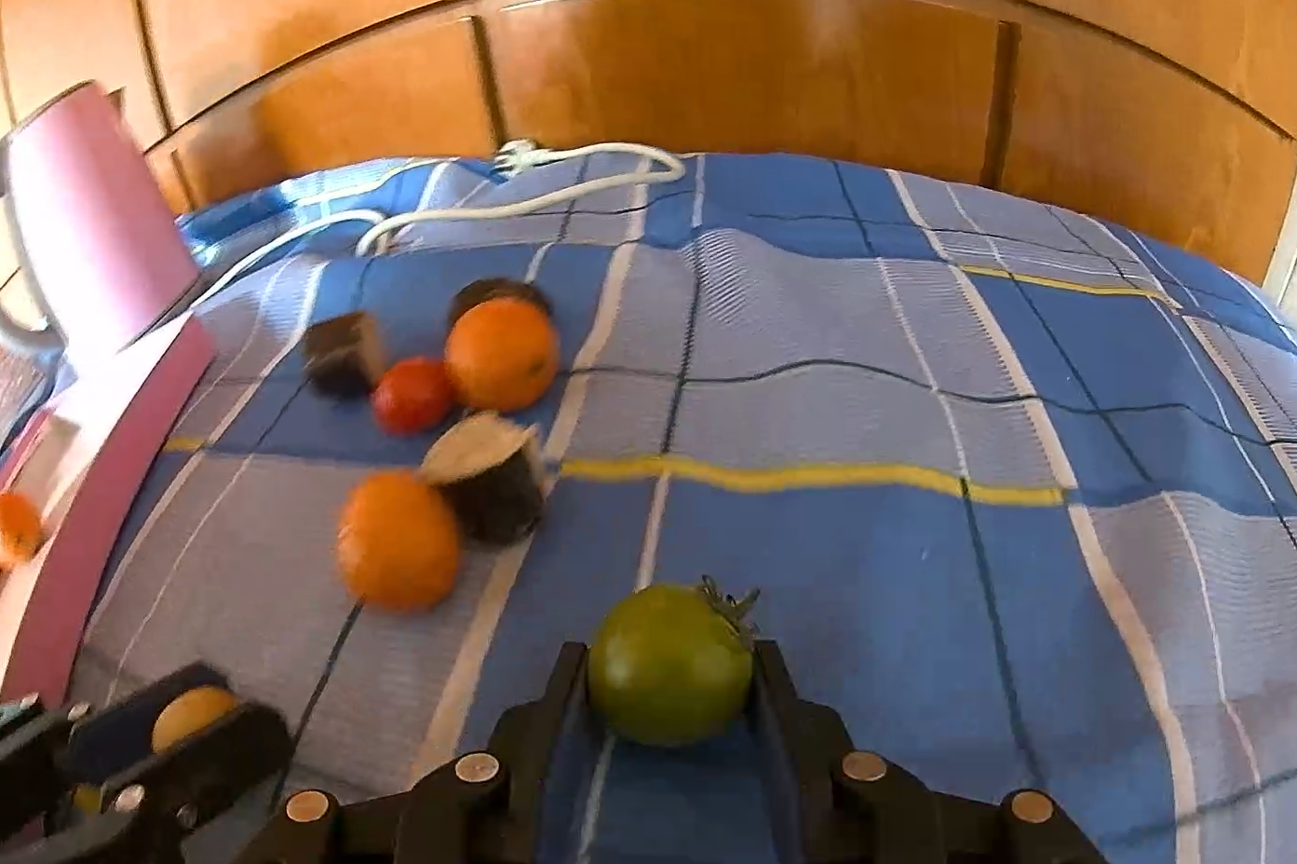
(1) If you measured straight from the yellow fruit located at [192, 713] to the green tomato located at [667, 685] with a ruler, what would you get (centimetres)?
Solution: Approx. 11.3 centimetres.
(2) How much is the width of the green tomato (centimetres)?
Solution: Approx. 3.0 centimetres.
